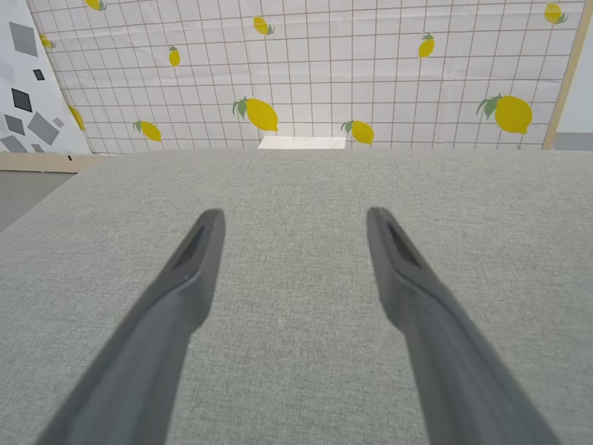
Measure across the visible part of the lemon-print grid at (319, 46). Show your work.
Physical span ≈ 124.1 cm
Edges: (53, 49), (571, 45)
Span in pixels = √((571 − 53)² + (49 − 45)²) = 518 px
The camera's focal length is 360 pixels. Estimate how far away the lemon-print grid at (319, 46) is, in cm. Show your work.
Depth = focal length × physical span ÷ span in pixels = 360 × 124.1 ÷ 518 = 86.2 cm
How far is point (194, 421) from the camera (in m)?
0.18
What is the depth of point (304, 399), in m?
0.18
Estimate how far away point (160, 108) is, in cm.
100.9
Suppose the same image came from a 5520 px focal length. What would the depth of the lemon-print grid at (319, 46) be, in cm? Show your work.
Depth = focal length × physical span ÷ span in pixels = 5520 × 124.1 ÷ 518 = 1322.5 cm
